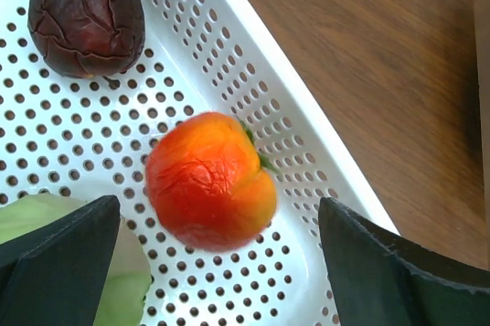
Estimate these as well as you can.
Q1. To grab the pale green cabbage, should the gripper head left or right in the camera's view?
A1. left

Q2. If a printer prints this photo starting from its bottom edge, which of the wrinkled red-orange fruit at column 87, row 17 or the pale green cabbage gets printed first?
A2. the pale green cabbage

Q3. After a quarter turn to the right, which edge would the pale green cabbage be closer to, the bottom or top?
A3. top

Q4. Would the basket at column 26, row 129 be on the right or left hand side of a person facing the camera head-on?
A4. right

